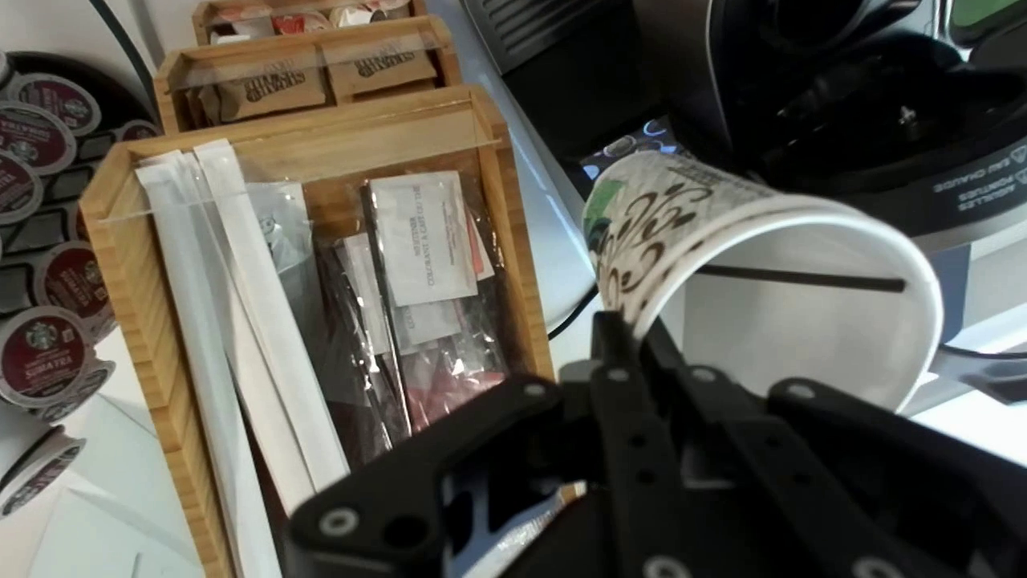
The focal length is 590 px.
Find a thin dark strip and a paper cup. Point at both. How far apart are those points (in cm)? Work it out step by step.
Thin dark strip: pixel (864, 283), depth ≈ 17.6 cm
Paper cup: pixel (811, 298), depth ≈ 19.2 cm
Offset in the image plane ≈ 0.9 cm
Depth offset = 19.2 − 17.6 = 1.6 cm
Total distance = √(offset in the image plane² + depth offset²) = √(0.9² + 1.6²) = 1.8 cm
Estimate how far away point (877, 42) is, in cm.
30.4
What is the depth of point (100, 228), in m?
0.224
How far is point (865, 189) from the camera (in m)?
0.246
